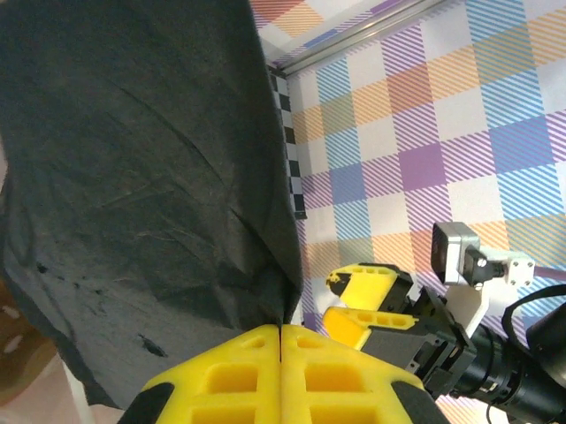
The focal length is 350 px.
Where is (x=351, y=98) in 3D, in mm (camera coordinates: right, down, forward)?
(178, -277, 837)

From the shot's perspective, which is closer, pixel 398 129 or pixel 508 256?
pixel 508 256

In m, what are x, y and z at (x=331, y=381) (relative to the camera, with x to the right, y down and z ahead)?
(0.011, 0.035, 0.072)

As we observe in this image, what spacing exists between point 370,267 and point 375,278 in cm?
1.9

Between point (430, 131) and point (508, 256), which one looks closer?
point (508, 256)

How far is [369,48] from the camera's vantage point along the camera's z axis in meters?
0.811

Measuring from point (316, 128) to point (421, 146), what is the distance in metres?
0.271

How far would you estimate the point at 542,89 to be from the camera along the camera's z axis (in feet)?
2.007

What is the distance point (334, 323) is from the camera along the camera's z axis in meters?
0.257

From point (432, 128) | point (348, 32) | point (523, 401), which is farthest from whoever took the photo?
point (348, 32)

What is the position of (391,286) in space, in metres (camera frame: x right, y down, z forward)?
(0.104, 0.067, 0.317)

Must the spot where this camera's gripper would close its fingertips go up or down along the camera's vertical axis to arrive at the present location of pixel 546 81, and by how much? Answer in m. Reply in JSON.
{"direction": "up", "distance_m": 0.268}

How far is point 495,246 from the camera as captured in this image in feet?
2.132

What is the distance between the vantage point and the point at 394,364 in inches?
9.33

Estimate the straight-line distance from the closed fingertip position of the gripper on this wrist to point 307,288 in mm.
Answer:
825

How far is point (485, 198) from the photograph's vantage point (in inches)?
26.12

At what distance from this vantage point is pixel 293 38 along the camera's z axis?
2.690 feet

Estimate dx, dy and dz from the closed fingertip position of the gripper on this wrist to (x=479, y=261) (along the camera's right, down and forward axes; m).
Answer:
(0.141, -0.001, 0.150)

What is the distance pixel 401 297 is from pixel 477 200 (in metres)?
0.457

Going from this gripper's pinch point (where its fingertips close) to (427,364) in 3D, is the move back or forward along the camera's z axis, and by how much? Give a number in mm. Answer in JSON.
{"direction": "forward", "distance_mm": 152}

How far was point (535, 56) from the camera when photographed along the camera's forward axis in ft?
2.031

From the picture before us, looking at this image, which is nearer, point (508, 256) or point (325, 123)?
point (508, 256)

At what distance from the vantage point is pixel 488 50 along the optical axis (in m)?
0.665

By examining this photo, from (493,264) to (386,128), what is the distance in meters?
0.593

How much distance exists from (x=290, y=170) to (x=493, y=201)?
0.415 metres

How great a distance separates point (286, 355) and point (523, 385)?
0.281 metres

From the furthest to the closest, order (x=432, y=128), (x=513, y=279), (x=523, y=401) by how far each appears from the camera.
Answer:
(x=432, y=128) → (x=523, y=401) → (x=513, y=279)
